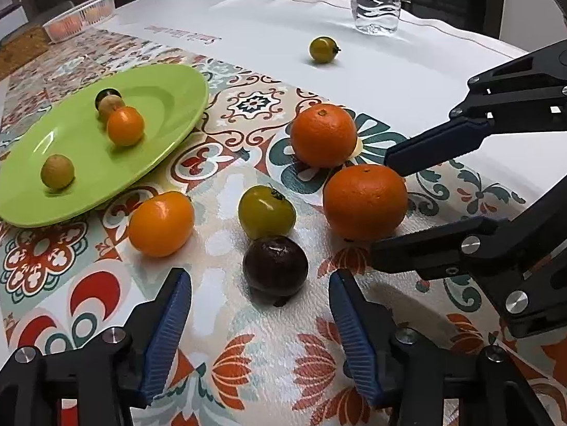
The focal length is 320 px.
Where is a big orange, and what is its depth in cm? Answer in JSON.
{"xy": [365, 198], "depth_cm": 13.0}
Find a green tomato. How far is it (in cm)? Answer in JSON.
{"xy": [264, 212], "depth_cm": 14.5}
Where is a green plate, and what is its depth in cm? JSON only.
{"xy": [169, 95], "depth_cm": 27.1}
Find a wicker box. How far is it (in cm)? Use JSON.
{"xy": [29, 44], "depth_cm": 69.0}
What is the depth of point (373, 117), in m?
0.218
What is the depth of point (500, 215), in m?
0.142
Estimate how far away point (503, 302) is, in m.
0.065
